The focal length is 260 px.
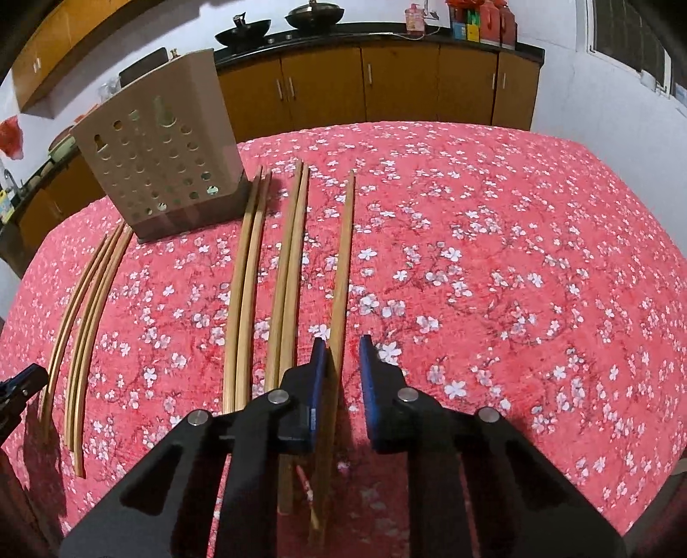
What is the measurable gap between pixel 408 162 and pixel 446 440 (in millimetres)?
249

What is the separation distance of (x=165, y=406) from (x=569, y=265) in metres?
0.289

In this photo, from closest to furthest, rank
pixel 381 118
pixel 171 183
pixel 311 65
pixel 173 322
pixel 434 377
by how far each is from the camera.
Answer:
pixel 434 377 < pixel 173 322 < pixel 171 183 < pixel 311 65 < pixel 381 118

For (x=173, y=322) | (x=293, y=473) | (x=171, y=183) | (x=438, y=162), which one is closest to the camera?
(x=293, y=473)

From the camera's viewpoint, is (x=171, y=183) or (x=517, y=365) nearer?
(x=517, y=365)

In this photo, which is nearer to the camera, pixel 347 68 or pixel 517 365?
pixel 517 365

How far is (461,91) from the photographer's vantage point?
3.563 ft

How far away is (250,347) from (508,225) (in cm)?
20.2

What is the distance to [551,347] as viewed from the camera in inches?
4.49

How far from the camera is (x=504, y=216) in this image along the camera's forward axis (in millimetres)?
183

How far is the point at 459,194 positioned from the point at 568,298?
0.410 feet

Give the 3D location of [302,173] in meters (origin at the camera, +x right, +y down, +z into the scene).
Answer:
(-0.038, -0.101, 0.238)

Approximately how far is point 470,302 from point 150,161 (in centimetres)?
24.7

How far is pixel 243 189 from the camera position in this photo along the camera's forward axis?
212mm

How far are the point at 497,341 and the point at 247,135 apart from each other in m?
1.422

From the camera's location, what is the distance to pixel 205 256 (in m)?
0.184

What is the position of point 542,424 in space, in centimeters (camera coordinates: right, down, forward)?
(10.1, 7.4, 9.0)

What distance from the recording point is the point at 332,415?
11.0 centimetres

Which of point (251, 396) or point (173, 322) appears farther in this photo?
point (173, 322)

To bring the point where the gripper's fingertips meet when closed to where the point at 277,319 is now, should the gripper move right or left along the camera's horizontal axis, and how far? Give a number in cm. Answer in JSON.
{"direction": "left", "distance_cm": 3.7}

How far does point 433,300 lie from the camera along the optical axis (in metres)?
0.143

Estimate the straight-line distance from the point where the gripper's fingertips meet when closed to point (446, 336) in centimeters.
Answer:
5.4

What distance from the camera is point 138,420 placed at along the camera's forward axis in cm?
10.7

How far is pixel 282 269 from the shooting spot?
0.162 m

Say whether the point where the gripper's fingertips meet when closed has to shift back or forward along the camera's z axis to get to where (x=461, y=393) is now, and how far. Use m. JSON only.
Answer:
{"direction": "back", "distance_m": 0.020}

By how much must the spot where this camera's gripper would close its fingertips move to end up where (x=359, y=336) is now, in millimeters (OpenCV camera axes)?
(7, -7, 6)

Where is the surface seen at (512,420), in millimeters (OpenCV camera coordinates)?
(82, 69, 95)
